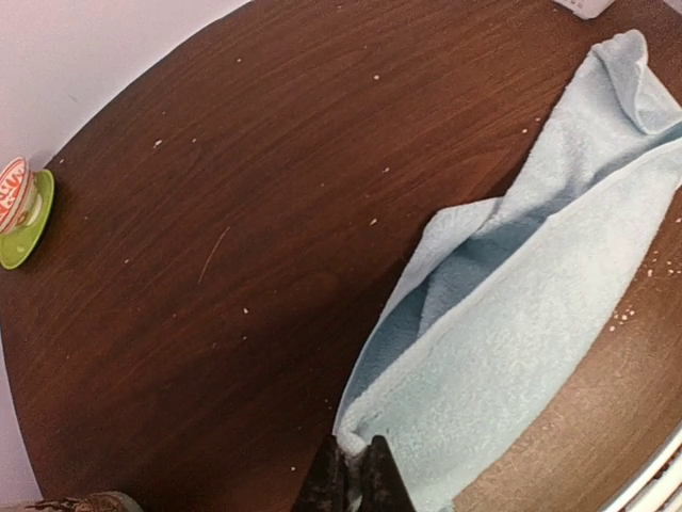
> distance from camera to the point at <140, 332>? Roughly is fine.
Around 11 in
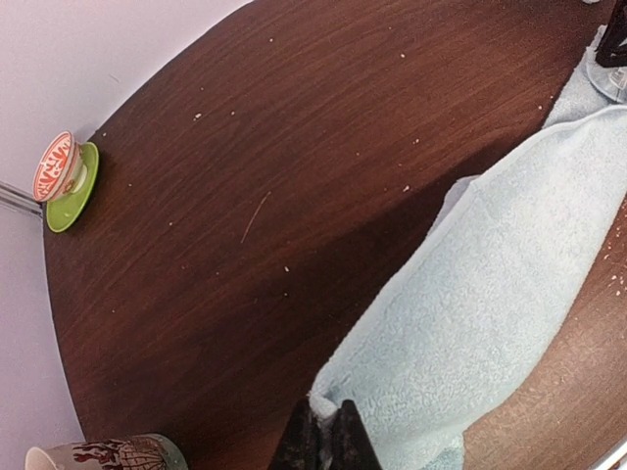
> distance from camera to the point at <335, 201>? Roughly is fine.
Around 11 in
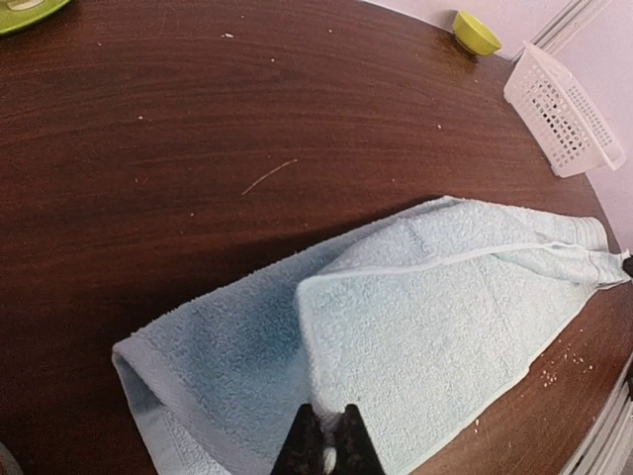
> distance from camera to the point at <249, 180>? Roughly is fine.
Around 9 in
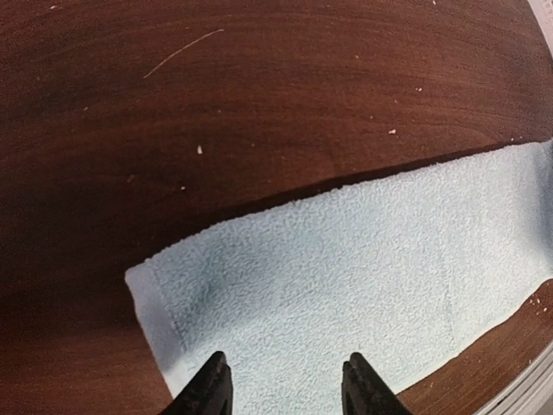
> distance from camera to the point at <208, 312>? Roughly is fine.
Around 5 in
